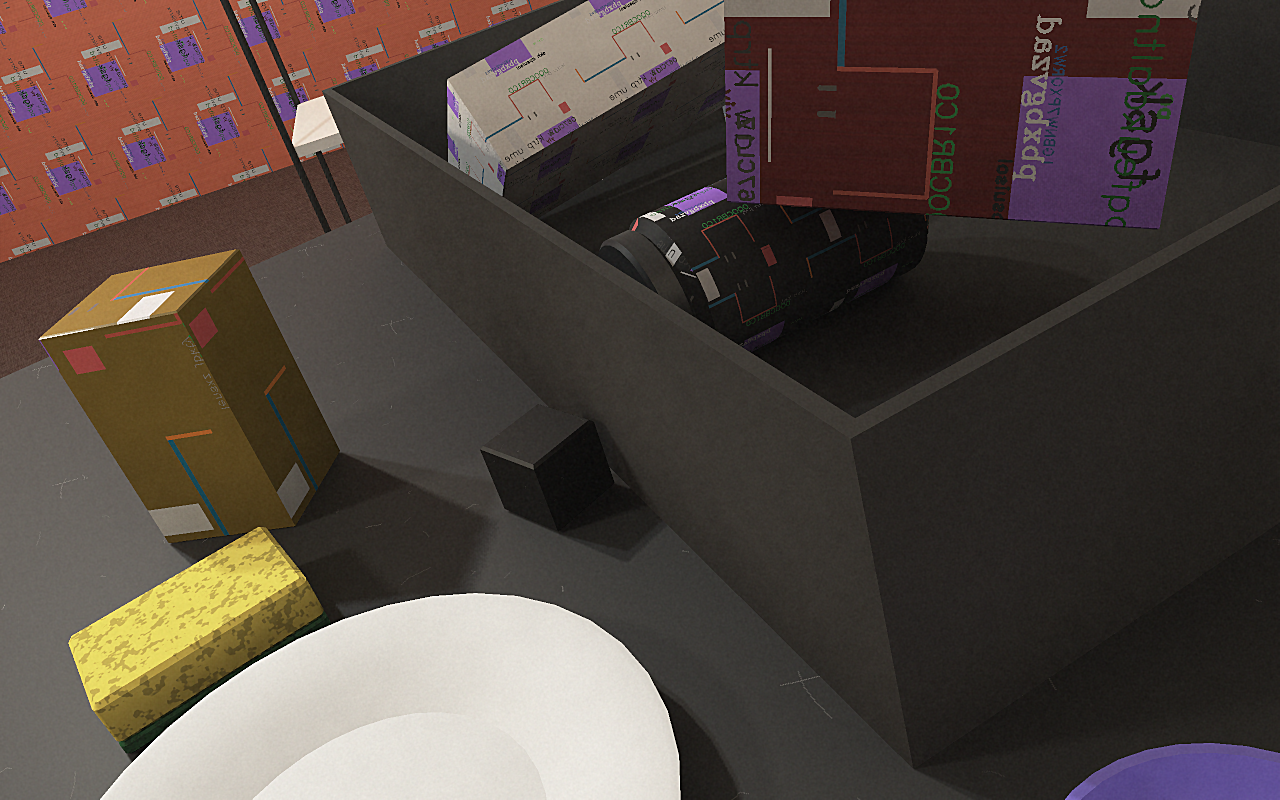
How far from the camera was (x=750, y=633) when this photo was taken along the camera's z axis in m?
0.37

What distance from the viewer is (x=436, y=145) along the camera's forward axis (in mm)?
782

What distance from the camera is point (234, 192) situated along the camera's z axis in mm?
3721

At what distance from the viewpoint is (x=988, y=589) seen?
29.5 cm

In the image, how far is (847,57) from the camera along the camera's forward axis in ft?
1.36

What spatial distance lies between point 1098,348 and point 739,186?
208mm

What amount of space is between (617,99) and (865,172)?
218 millimetres

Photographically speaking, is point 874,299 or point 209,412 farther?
point 874,299

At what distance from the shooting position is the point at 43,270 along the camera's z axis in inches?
138.73

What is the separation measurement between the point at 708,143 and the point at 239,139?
3369mm

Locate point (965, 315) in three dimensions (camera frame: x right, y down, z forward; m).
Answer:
(0.153, -0.040, 0.504)

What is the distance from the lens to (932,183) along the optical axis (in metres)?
0.42

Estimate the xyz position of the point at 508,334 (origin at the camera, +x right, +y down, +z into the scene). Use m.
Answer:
(-0.067, -0.033, 0.547)

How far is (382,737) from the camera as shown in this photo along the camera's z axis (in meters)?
0.37

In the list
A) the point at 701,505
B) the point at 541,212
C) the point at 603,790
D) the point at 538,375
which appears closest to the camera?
the point at 603,790

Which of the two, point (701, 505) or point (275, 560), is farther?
point (275, 560)
